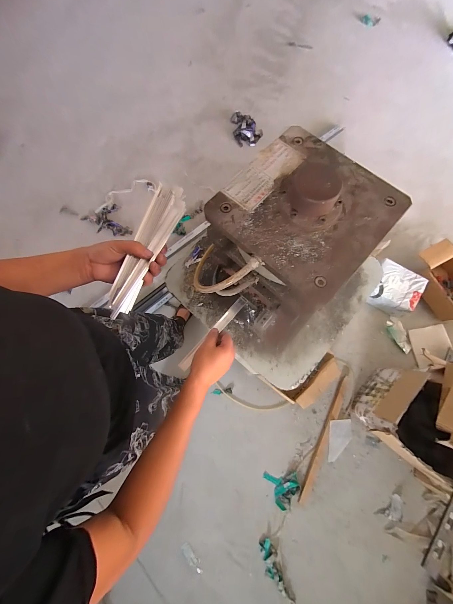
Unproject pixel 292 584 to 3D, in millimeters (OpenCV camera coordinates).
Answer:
(312, 1332, 1161)

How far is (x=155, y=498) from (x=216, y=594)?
136.5 cm

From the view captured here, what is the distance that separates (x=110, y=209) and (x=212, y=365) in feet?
5.502

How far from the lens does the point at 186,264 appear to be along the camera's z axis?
0.625 metres

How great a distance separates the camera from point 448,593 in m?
1.081

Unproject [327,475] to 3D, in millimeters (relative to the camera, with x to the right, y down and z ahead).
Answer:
(516, 886, 1258)

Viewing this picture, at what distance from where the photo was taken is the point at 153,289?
56.65 inches

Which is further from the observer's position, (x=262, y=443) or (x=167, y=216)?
(x=262, y=443)

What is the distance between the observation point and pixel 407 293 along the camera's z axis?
1.324 metres

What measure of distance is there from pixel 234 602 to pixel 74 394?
157.3 centimetres

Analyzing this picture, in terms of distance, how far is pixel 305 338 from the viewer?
0.573 metres

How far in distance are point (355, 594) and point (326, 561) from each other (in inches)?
6.89

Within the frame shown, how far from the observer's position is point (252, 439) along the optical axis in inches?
52.47

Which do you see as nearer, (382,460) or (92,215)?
(382,460)

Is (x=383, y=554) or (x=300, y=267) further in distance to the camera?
(x=383, y=554)

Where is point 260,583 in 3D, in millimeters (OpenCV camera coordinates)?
(159, 1320, 1152)

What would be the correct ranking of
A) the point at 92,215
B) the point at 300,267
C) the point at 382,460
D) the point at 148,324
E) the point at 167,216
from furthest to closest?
the point at 92,215 > the point at 382,460 > the point at 148,324 > the point at 167,216 > the point at 300,267

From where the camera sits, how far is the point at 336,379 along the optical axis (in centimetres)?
138.4

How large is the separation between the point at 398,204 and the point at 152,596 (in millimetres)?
1772

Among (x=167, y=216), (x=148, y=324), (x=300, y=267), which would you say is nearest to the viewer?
(x=300, y=267)

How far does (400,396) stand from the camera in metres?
1.094

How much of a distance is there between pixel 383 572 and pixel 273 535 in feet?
1.732

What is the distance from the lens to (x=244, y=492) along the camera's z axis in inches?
49.26
